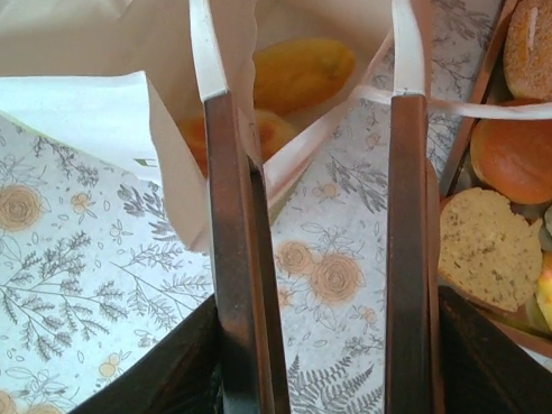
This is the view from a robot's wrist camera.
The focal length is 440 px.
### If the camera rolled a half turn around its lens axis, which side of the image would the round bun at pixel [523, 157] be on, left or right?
left

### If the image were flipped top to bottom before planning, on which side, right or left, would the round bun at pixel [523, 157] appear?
right

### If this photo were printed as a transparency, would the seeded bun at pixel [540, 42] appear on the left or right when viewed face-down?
left

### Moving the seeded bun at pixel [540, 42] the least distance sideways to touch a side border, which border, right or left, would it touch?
right

